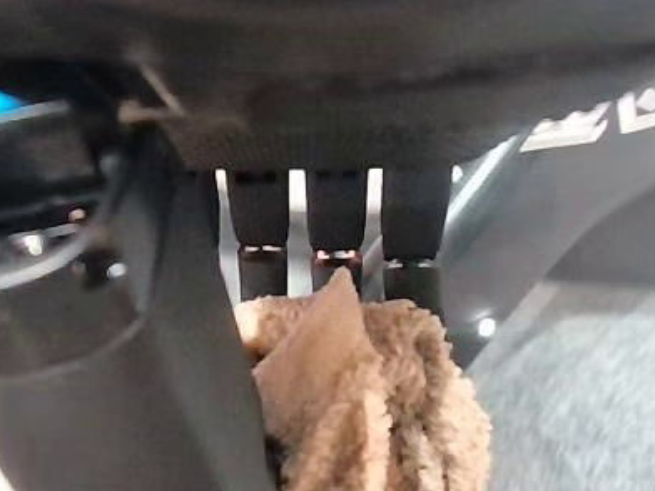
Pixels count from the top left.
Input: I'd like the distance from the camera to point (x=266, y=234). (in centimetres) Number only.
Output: 12.9
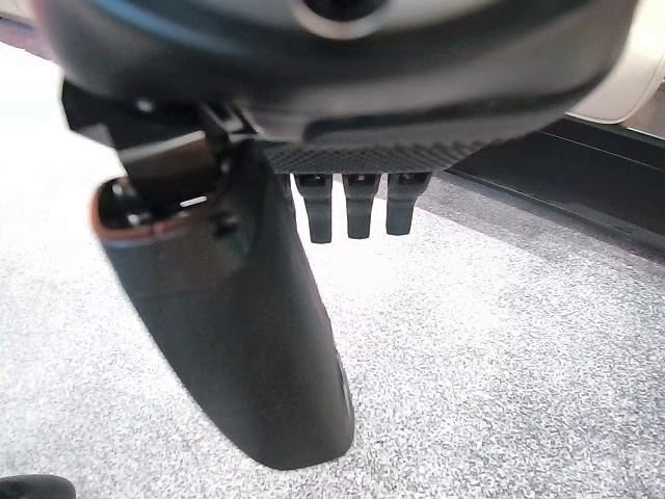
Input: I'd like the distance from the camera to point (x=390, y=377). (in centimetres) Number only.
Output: 45.5
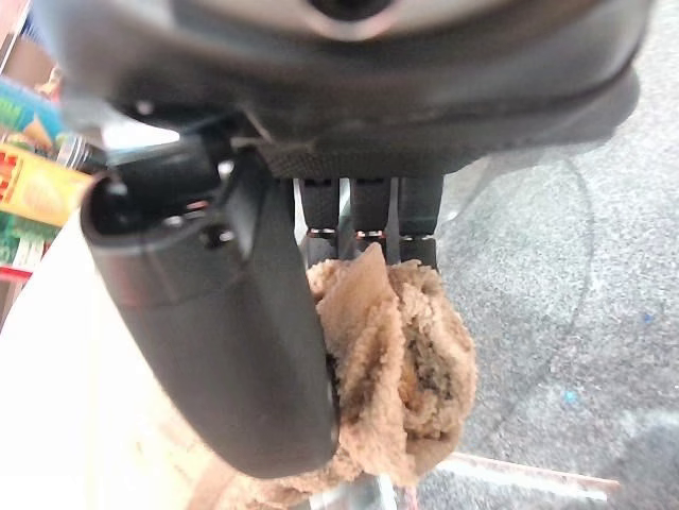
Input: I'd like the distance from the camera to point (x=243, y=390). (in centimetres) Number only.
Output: 6.9
